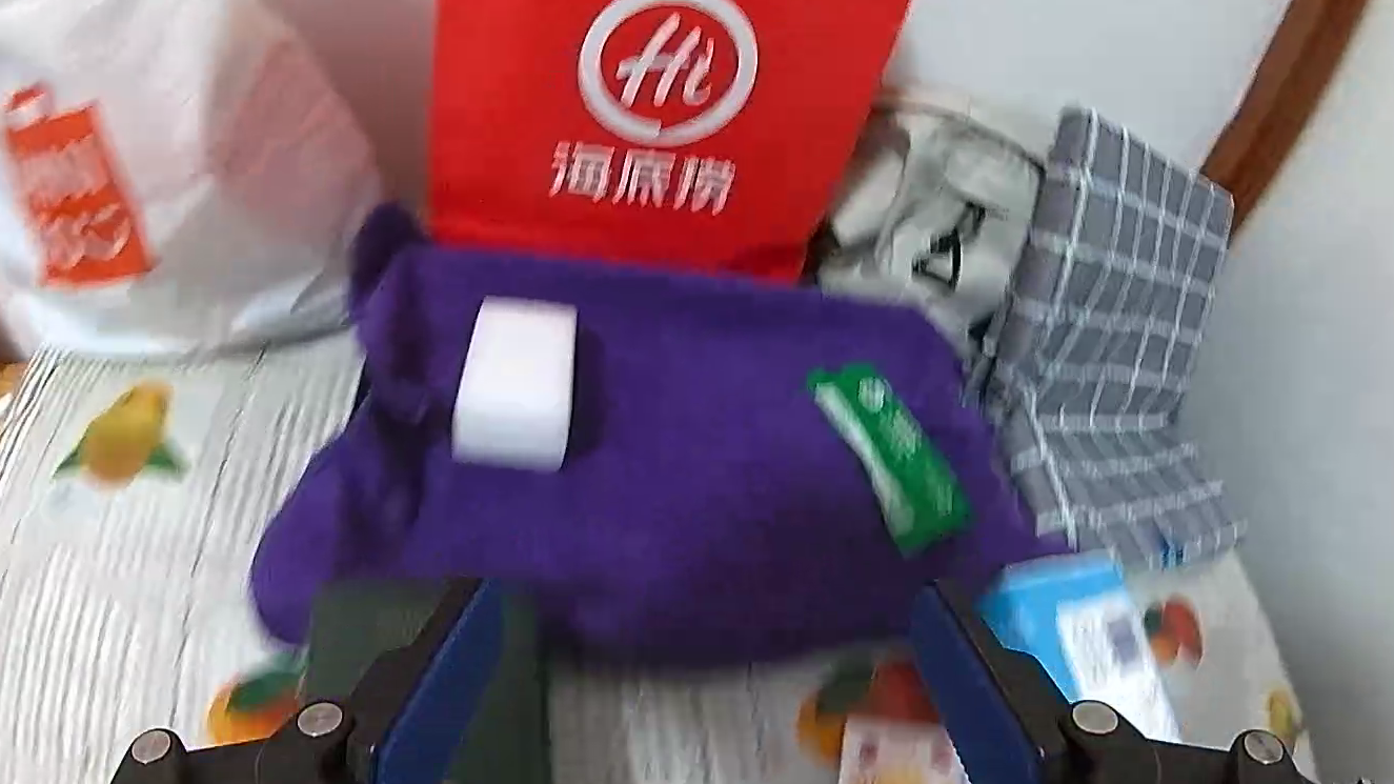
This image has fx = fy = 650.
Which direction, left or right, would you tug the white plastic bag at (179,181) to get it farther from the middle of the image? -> Left.
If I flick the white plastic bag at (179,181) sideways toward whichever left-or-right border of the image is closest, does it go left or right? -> Left.
